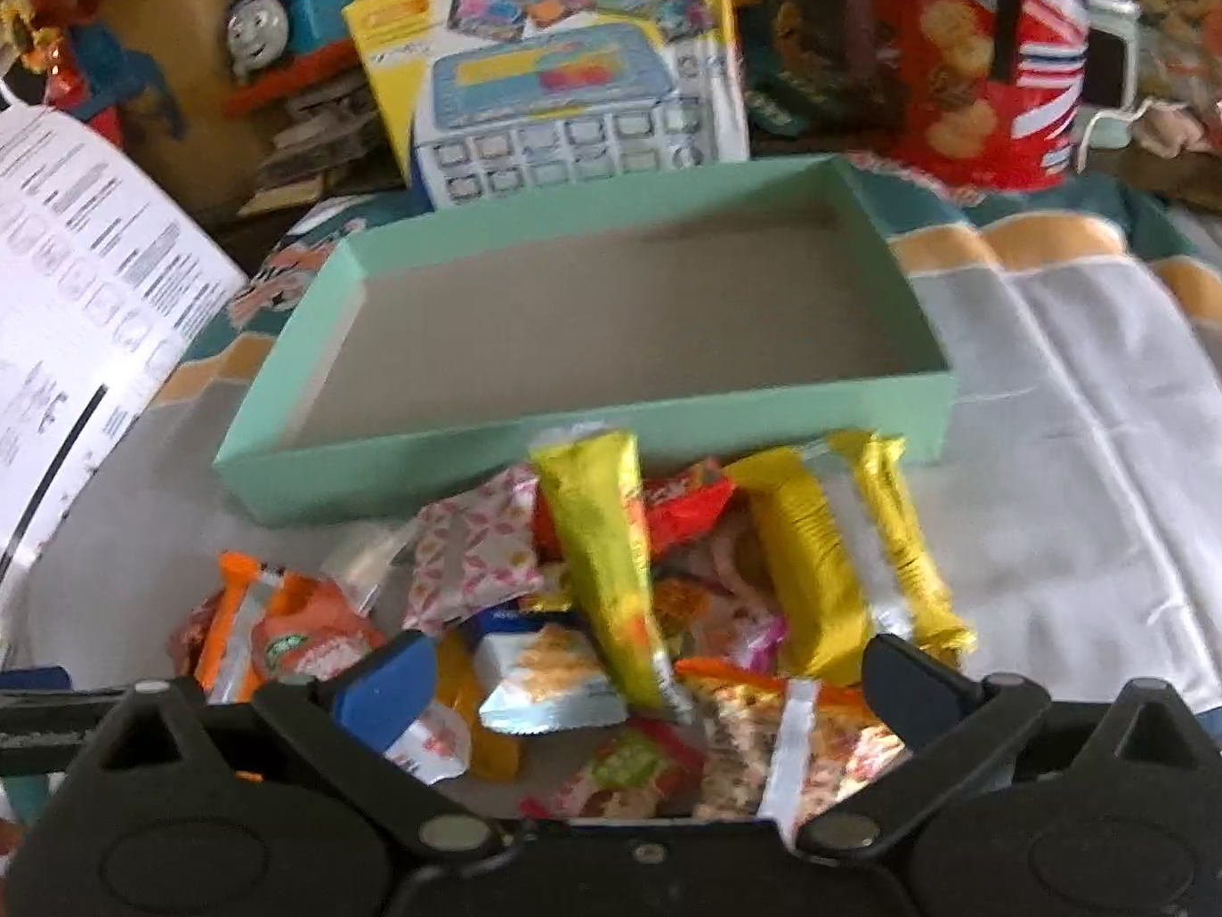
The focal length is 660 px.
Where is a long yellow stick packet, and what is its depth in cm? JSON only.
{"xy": [603, 560], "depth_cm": 23.6}
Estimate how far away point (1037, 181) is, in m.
0.445
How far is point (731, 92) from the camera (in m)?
0.457
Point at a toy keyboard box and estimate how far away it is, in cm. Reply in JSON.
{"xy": [568, 106], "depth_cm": 48.0}
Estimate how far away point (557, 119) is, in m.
0.490
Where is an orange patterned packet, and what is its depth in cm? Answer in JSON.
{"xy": [790, 738], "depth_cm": 19.0}
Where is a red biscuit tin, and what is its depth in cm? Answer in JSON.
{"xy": [977, 70], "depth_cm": 38.5}
